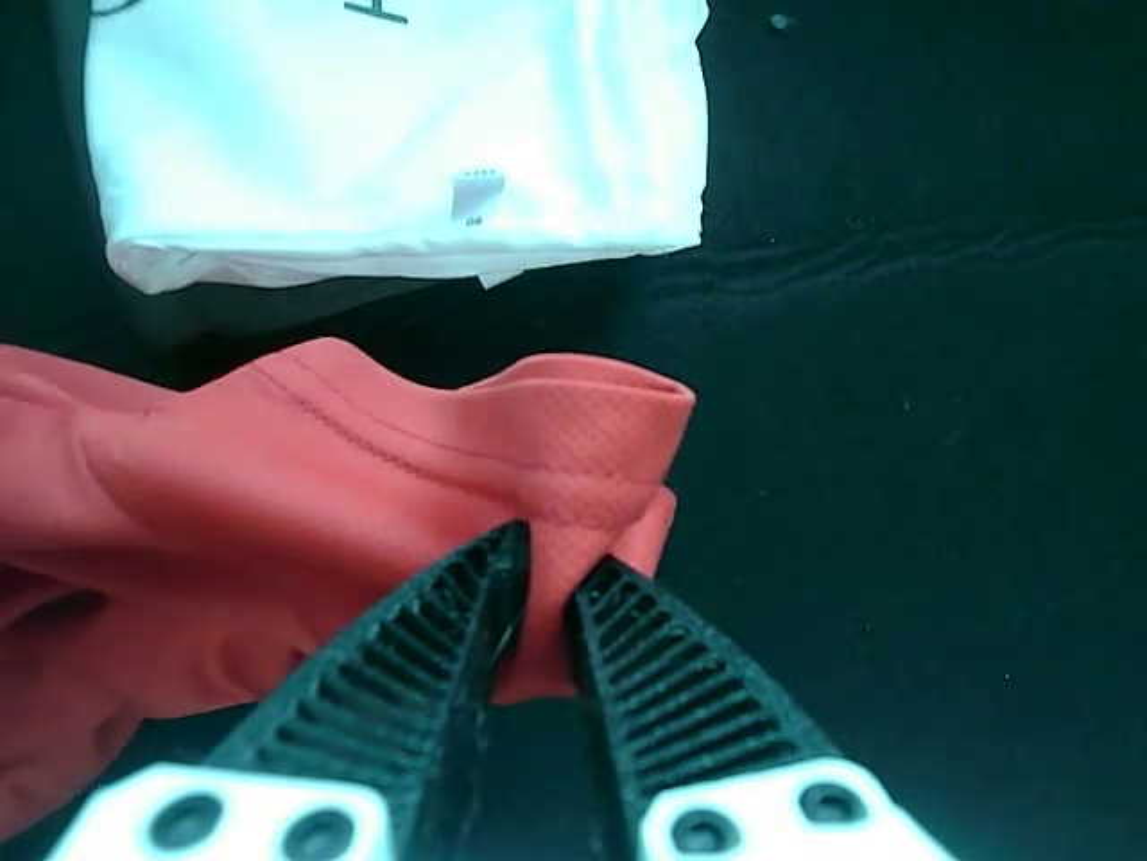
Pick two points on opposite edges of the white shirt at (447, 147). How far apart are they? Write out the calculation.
Physical size ≈ 16.5 cm
Opposite edges: (88, 147), (707, 147)
Apparent size = 707 - 88 = 619 px
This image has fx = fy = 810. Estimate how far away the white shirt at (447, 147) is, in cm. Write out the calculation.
Depth = focal length * physical size / apparent size = 810 * 16.5 / 619 = 21.6 cm
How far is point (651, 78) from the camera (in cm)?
24.0
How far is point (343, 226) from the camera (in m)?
0.20
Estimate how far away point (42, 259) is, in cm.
22.8
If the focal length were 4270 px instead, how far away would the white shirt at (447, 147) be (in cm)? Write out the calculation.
Depth = focal length * physical size / apparent size = 4270 * 16.5 / 619 = 113.8 cm
